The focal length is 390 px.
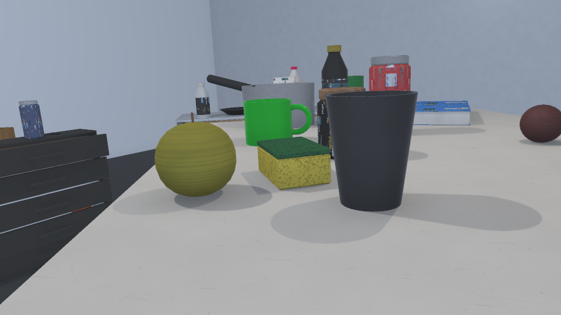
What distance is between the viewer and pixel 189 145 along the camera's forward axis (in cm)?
36.8

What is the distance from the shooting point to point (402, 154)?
330 mm

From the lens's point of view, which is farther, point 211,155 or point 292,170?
point 292,170

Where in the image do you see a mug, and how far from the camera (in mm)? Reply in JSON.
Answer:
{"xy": [272, 119], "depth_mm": 655}

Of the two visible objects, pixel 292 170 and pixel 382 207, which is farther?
pixel 292 170

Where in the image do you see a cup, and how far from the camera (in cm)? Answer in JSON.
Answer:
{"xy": [371, 145], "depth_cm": 31.9}

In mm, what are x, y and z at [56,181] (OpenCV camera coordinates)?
(-889, 95, 1546)

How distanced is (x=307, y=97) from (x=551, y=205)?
1.928ft

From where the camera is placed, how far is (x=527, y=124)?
1.882ft

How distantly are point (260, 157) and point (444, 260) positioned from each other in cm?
27.1

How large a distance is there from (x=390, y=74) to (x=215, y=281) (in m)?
0.544

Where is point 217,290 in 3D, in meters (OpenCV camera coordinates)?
(-0.036, 0.077, 0.226)

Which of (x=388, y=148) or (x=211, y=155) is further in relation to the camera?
(x=211, y=155)

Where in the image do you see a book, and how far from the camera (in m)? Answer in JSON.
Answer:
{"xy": [442, 113], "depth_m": 0.799}

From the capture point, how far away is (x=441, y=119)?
80.2 centimetres

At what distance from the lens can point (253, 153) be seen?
61.2 cm

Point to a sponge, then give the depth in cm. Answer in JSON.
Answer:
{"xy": [294, 162], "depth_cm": 41.1}

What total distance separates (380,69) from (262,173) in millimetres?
329

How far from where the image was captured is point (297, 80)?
5.985ft

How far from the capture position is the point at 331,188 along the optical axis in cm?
41.1

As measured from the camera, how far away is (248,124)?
2.205 ft
